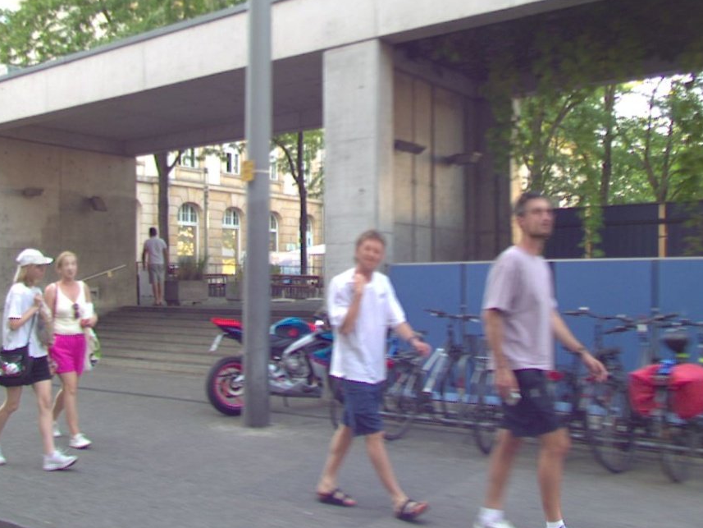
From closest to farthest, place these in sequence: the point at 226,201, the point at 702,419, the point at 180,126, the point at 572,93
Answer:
the point at 702,419 < the point at 572,93 < the point at 180,126 < the point at 226,201

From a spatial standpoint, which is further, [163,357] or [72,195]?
[72,195]

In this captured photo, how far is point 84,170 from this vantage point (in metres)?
17.0

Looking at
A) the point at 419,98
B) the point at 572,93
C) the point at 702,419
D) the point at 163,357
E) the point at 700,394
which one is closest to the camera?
the point at 700,394

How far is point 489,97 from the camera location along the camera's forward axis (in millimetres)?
11004

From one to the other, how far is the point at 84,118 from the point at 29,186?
6.25 feet

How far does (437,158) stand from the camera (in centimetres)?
1178

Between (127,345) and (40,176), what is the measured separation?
164 inches

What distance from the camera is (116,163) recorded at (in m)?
17.6

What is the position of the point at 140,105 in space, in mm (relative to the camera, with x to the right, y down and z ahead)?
(-3740, -2724, 14321)

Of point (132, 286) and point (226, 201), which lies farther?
point (226, 201)

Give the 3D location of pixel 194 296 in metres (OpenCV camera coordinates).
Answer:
(-3.79, 0.76, 19.51)

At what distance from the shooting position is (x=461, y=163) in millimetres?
12229

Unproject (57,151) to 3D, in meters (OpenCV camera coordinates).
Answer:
(-6.01, -2.22, 16.42)

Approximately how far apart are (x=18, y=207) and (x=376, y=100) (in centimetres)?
915

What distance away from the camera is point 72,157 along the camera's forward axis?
55.0 feet

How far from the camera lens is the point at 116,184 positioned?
17635mm

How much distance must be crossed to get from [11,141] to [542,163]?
10.3 metres

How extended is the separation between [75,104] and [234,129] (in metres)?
3.67

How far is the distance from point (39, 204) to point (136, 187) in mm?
2547

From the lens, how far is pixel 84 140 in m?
17.0

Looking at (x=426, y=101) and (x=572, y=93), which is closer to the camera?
(x=572, y=93)

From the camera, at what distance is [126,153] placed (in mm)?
17755
